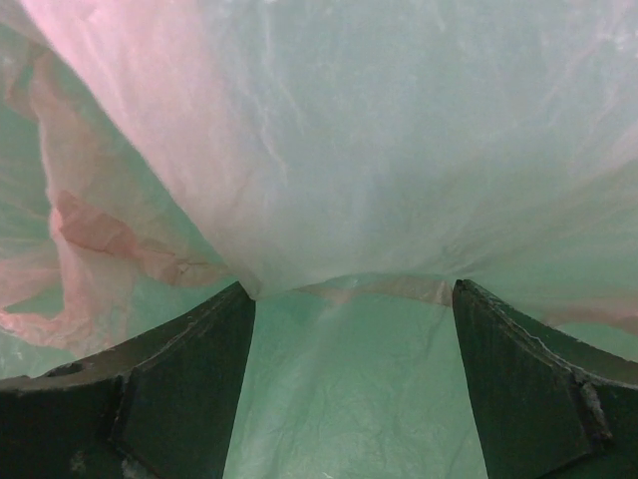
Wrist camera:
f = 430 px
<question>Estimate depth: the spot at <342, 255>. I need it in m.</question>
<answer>0.150</answer>
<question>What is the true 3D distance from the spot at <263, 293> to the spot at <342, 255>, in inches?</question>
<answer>1.3</answer>
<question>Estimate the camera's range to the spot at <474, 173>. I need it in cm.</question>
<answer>13.5</answer>
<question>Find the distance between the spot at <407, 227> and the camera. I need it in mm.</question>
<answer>145</answer>
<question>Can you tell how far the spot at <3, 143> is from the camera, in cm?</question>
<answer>16.5</answer>
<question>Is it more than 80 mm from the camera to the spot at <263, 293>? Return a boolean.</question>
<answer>true</answer>
